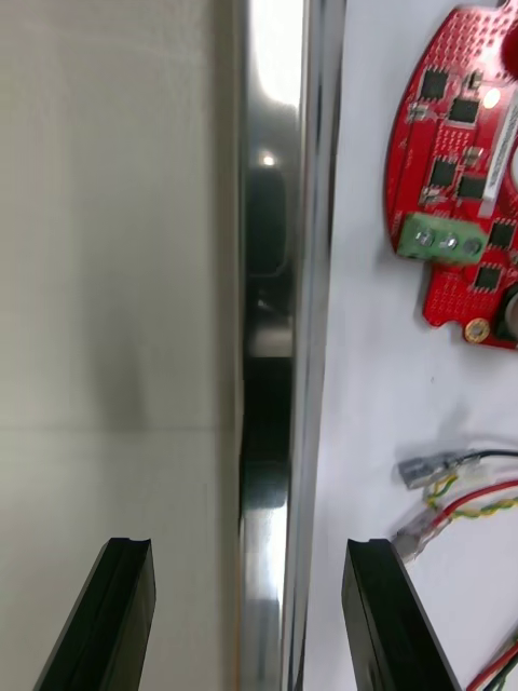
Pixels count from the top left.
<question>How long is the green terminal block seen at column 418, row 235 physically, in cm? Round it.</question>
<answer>About 2 centimeters.</answer>
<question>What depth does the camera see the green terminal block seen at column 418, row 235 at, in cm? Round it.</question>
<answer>About 11 centimeters.</answer>
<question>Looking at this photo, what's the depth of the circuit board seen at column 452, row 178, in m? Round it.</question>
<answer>About 0.10 meters.</answer>
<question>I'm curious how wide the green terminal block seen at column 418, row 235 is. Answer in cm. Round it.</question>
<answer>About 1 centimeter.</answer>
